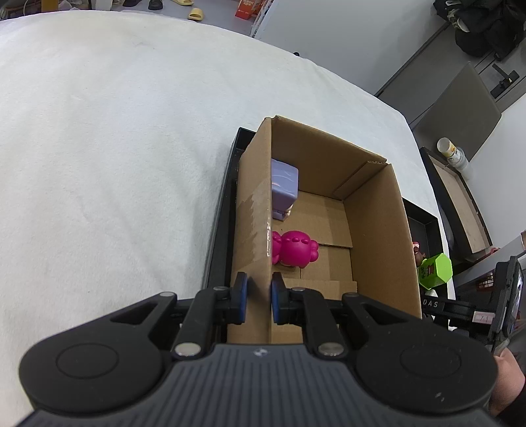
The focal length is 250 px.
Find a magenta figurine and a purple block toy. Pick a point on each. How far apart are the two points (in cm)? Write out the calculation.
Magenta figurine: pixel (294, 247), depth ≈ 22.2 cm
Purple block toy: pixel (284, 187), depth ≈ 23.2 cm
Offset across the image ≈ 5.7 cm
Depth offset = 23.2 − 22.2 = 1.0 cm
Straight-line distance = √(offset across the image² + depth offset²) = √(5.7² + 1.0²) = 5.8 cm
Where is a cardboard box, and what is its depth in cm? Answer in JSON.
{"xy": [255, 230], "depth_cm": 16.8}
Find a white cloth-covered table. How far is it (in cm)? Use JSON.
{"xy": [98, 147], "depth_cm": 22.8}
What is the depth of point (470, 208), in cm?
71.9
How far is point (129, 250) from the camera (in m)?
0.203
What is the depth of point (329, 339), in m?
0.064
